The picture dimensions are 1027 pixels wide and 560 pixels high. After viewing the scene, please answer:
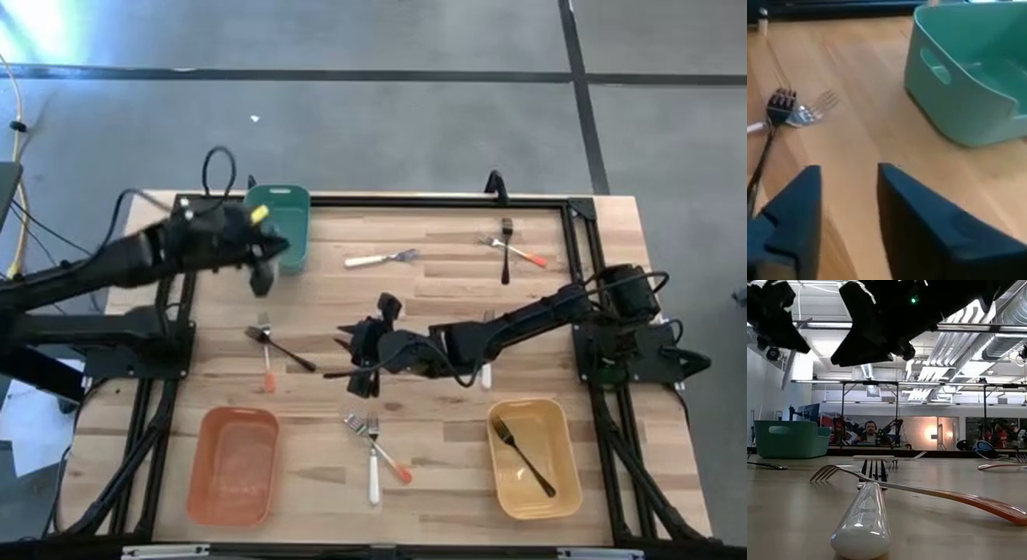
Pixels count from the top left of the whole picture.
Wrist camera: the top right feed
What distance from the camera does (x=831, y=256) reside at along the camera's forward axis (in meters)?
0.252

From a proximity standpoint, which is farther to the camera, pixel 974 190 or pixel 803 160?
pixel 974 190

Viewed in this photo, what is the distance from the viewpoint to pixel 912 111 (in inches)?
15.03

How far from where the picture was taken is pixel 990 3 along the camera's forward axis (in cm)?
42.5

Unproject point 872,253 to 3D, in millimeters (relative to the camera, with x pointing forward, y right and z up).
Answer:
(263, -11, -80)

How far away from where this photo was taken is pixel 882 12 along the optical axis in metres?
0.503

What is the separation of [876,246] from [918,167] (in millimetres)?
91

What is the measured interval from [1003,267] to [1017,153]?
352 millimetres

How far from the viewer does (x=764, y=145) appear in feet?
0.971

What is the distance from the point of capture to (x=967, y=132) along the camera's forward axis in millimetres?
353

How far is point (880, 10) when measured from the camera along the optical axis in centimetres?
50.0

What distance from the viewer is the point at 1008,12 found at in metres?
0.446

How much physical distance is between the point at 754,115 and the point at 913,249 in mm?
271

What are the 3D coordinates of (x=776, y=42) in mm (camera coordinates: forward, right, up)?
(401, -129, 114)

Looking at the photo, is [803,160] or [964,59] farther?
[964,59]

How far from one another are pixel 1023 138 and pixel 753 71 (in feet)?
0.941

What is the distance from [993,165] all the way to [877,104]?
0.122 metres

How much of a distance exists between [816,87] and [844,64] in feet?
0.186

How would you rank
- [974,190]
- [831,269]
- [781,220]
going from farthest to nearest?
[974,190] → [831,269] → [781,220]

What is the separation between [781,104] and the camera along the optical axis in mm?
324

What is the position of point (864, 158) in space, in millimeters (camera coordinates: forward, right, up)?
(321, -21, -16)

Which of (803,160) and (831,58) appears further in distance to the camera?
(831,58)

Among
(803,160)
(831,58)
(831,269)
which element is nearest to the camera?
(831,269)
